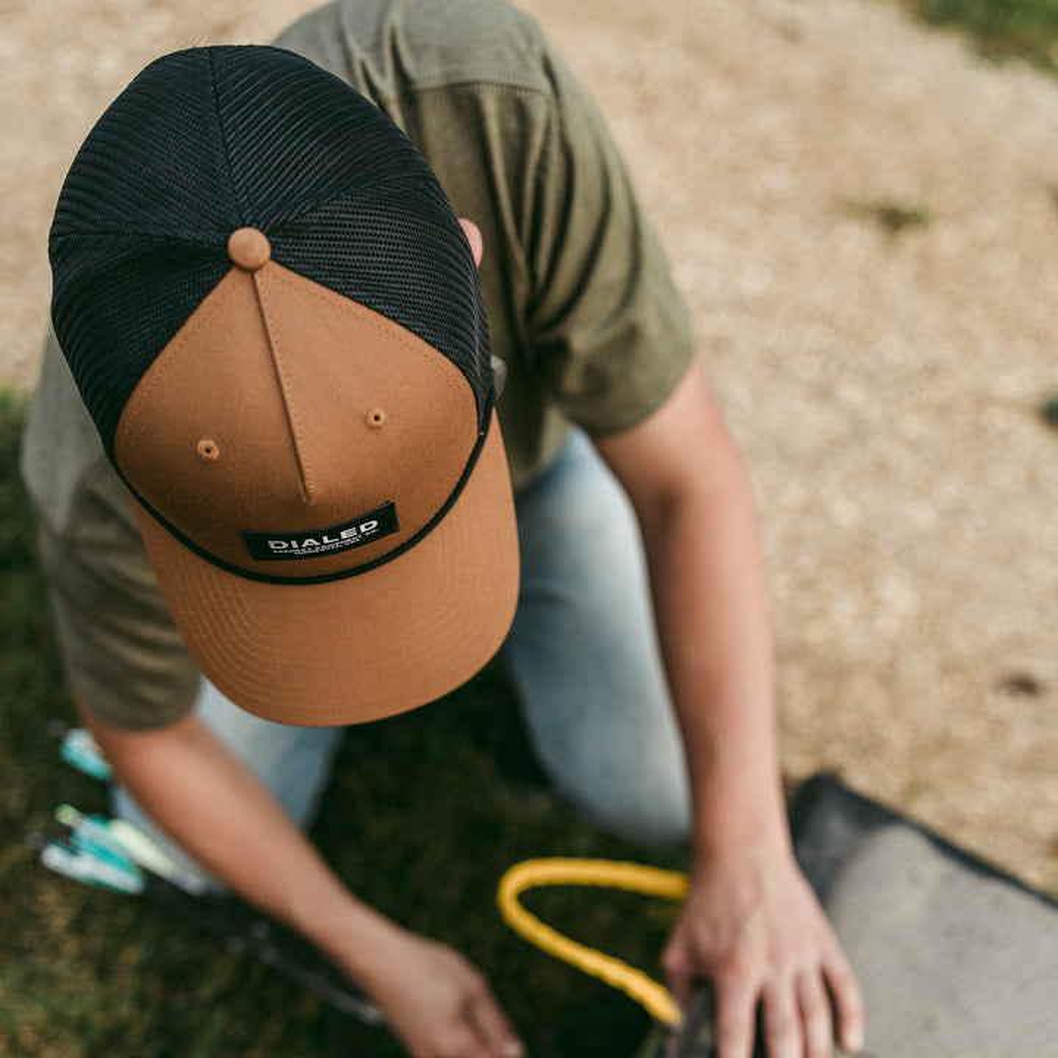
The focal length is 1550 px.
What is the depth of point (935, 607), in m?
1.199
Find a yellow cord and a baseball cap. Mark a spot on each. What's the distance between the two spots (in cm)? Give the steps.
Yellow cord: pixel (581, 951), depth: about 84.8 cm
Baseball cap: pixel (290, 381), depth: about 58.1 cm
Difference across the image: about 31.0 cm
Depth difference = 84.8 - 58.1 = 26.7 cm
Distance = sqrt(difference across the image^2 + depth difference^2) = sqrt(31.0^2 + 26.7^2) = 40.9 cm
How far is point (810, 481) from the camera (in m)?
1.268
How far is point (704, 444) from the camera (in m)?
0.842
